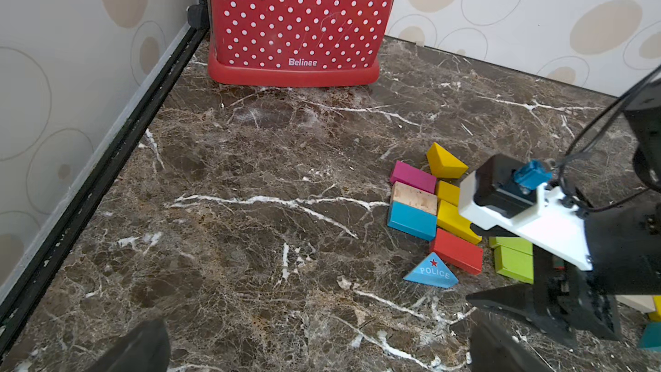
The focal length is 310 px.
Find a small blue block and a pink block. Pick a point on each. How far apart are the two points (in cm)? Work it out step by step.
Small blue block: pixel (407, 218), depth ≈ 39.5 cm
Pink block: pixel (407, 174), depth ≈ 43.1 cm
Difference in the image plane ≈ 5.2 cm
Depth difference = 43.1 - 39.5 = 3.6 cm
Distance = √(difference in the image plane² + depth difference²) = √(5.2² + 3.6²) = 6.3 cm
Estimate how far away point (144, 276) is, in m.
0.33
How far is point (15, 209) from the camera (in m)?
0.34
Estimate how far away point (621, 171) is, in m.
0.52
